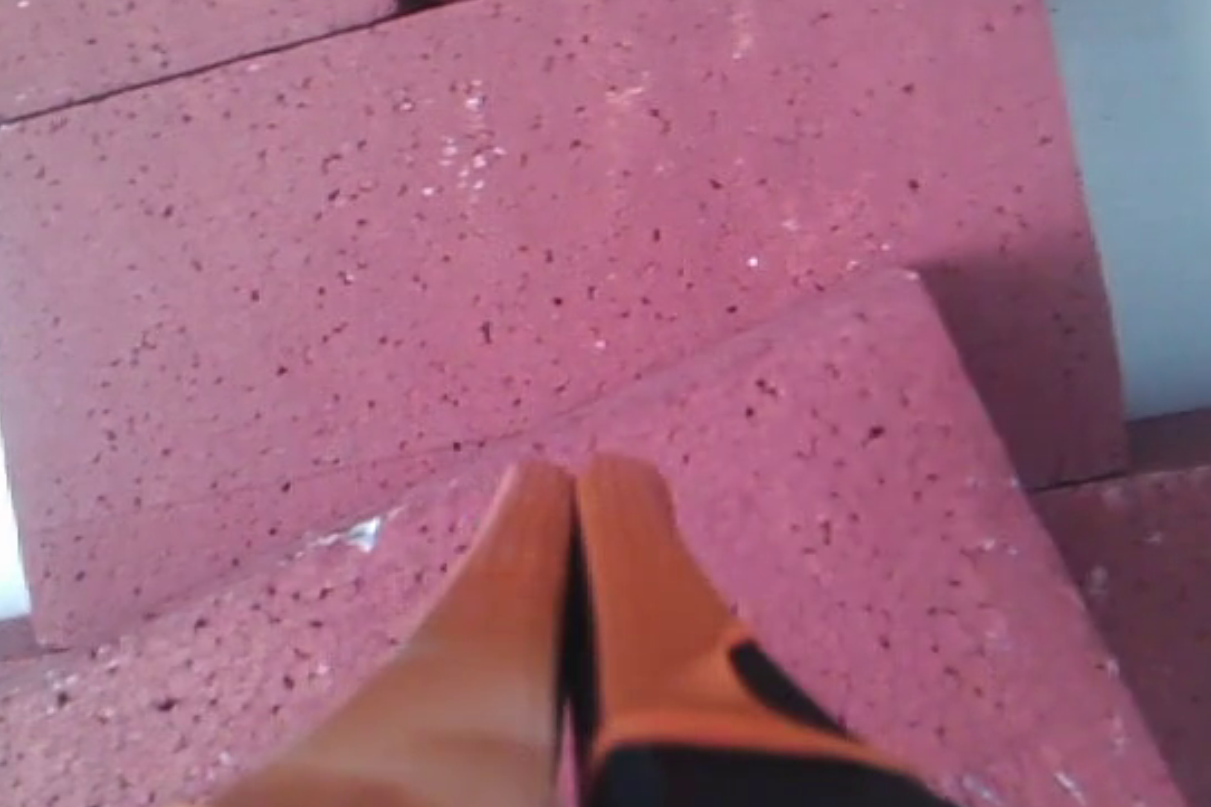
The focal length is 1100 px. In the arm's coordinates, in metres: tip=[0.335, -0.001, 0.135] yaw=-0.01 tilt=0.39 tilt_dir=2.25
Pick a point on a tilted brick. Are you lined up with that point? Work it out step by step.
Tilted brick: at (814, 519)
Going straight down, the gripper lands at: (658, 437)
Offset right in the image ≈ 0.024 m
Offset up in the image ≈ -0.011 m
Image right, in the arm's axes = (cos(yaw), sin(yaw)) = (cos(-0.01), sin(-0.01)) = (1.000, -0.010)
Image up, in the arm's axes = (-sin(yaw), cos(yaw)) = (0.010, 1.000)
Move = offset right · image right + offset up · image up = 0.024 · (1.000, -0.010) + (-0.011) · (0.010, 1.000) = (0.024, -0.011) m
Goal = tip + move = (0.335, -0.001) + (0.024, -0.011) = (0.359, -0.012) m
Length of the move = √(0.024² + (-0.011)²) = 0.026 m
Lined up (within 0.02 m)? 0.026 ≥ 0.02, so no
